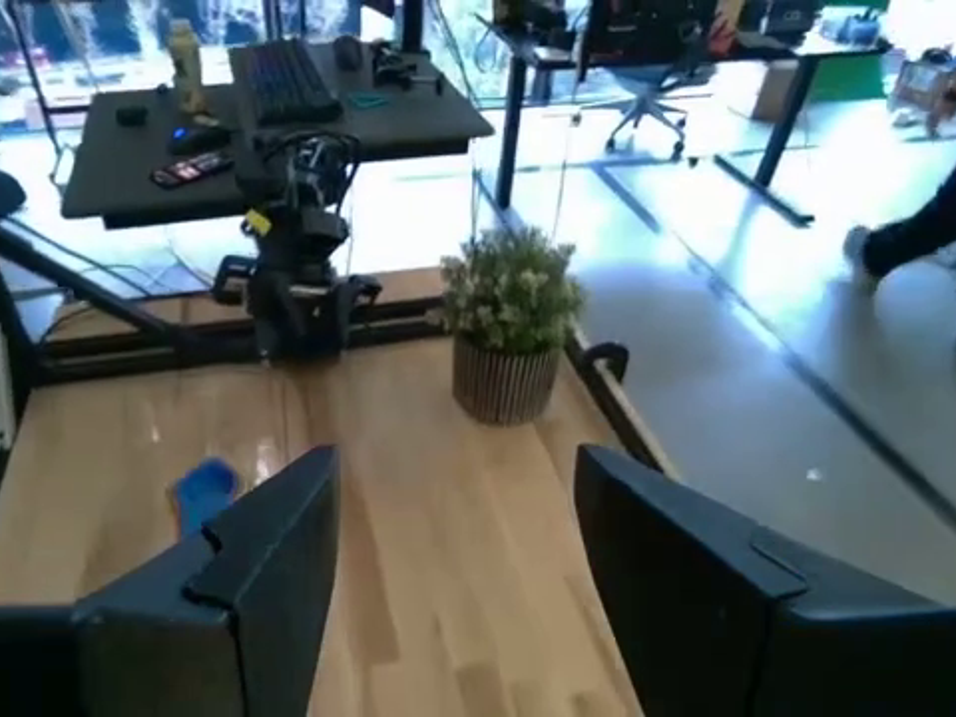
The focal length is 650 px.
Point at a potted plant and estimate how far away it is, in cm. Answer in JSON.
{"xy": [514, 291], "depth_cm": 69.2}
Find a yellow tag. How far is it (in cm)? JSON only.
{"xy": [257, 220], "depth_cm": 72.1}
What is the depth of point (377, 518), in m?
0.706
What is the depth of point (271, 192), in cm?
68.4
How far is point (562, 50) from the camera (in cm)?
239.5
